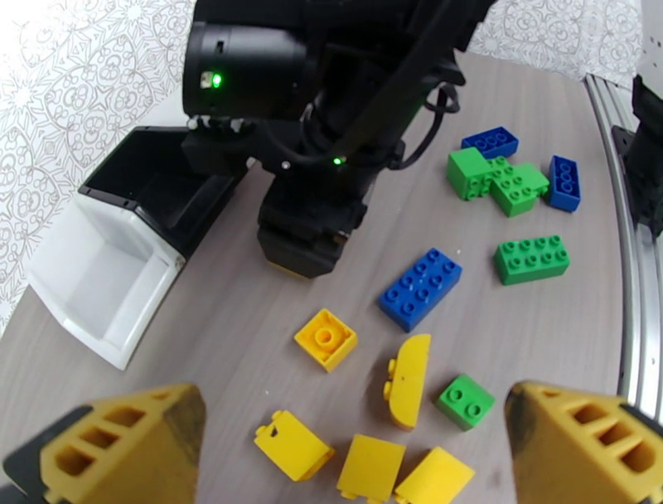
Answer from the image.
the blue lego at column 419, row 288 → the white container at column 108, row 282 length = 33 cm
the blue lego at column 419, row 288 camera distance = 25 cm
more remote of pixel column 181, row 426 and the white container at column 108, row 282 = The white container at column 108, row 282
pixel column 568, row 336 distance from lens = 23 cm
